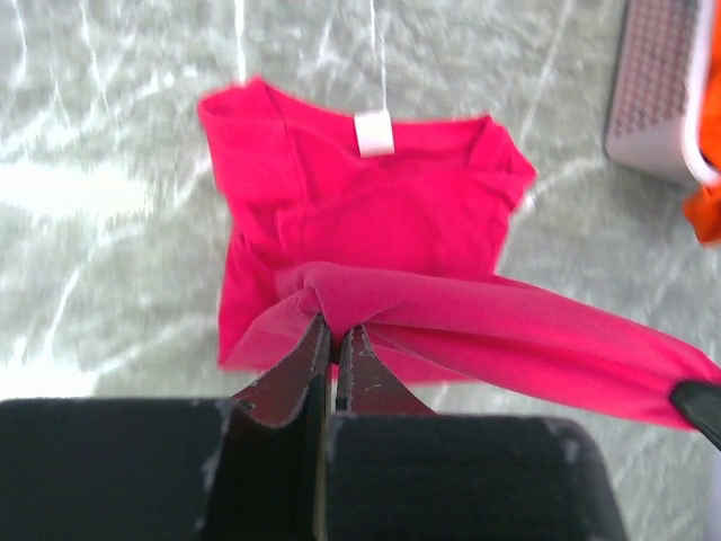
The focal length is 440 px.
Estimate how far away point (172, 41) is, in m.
0.279
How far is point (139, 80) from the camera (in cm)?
27.3
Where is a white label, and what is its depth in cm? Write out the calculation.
Position in the image: (374, 130)
Edge pixels: (371, 112), (377, 155)
Apparent size = sqrt((377 - 371)^2 + (155 - 112)^2) = 43 px
True size ≈ 3.0 cm
Distance from the camera = focal length * true size / apparent size = 440 * 3.0 / 43 = 30.7 cm
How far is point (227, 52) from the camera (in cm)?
29.2
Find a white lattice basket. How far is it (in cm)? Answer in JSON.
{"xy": [665, 53], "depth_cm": 37.0}
